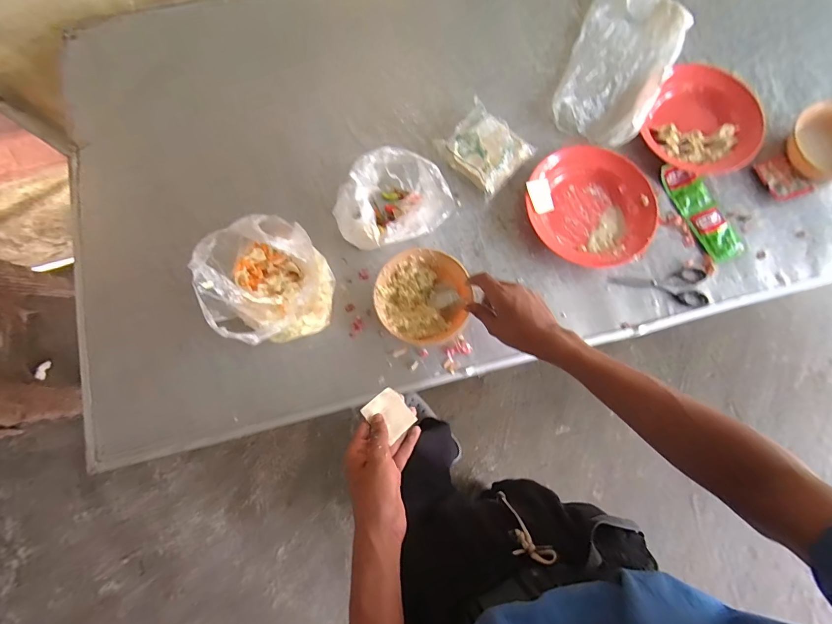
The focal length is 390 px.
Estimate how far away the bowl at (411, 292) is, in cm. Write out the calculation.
Edges: (372, 296), (473, 296)
Real size ≈ 15.6 cm
Apparent size = 473 - 372 = 101 px
Distance = focal length · real size / apparent size = 390 · 15.6 / 101 = 60.2 cm
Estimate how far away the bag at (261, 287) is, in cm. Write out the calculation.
Edges: (191, 277), (334, 277)
Real size ≈ 19.8 cm
Apparent size = 334 - 191 = 143 px
Distance = focal length · real size / apparent size = 390 · 19.8 / 143 = 54.0 cm
